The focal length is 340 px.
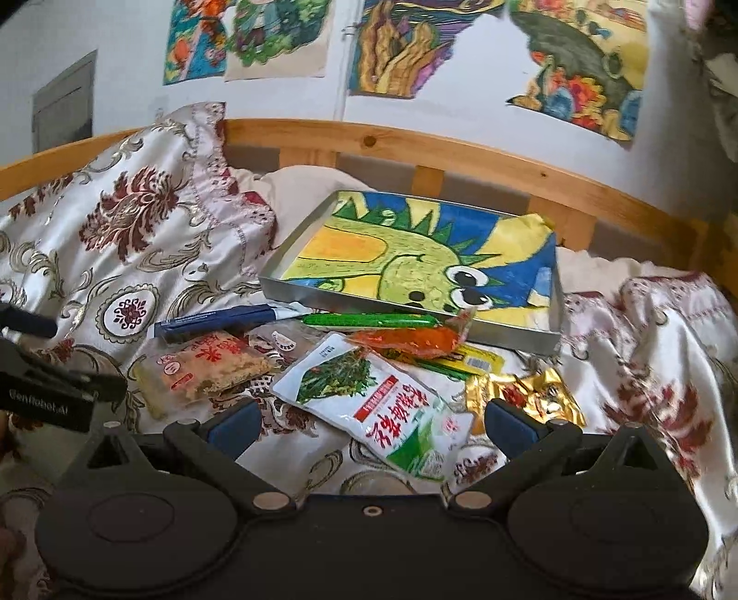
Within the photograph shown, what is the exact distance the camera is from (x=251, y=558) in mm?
40

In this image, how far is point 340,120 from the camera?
58.2cm

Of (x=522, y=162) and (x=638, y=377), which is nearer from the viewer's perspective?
(x=638, y=377)

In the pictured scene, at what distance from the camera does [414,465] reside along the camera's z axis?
0.225 metres

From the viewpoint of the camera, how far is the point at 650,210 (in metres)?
0.404

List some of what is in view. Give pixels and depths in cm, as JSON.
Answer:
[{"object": "metal tray", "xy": [507, 335], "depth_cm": 33.5}, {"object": "wooden bed rail", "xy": [461, 156], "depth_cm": 48.7}, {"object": "crocodile drawing", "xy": [425, 263], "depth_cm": 46.2}, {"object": "blue bar", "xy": [216, 320], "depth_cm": 32.8}, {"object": "orange wrapper", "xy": [410, 340], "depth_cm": 30.8}, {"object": "green stick pack", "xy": [369, 319], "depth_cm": 35.0}]

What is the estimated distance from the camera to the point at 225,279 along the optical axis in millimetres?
429

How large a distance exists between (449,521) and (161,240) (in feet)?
1.678

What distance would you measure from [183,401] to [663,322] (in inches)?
18.45

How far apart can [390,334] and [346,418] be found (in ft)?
0.351

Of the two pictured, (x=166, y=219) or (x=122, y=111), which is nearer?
(x=166, y=219)

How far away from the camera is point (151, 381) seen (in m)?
0.244

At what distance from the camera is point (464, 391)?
0.306 metres

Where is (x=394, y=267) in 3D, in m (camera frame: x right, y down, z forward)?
(0.028, -0.067, 0.454)

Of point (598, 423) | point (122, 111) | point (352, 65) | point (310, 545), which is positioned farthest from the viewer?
point (122, 111)

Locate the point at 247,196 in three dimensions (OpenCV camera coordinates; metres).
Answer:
(-0.191, -0.187, 0.478)

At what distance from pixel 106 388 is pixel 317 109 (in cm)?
62.3

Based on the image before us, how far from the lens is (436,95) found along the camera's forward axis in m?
0.506
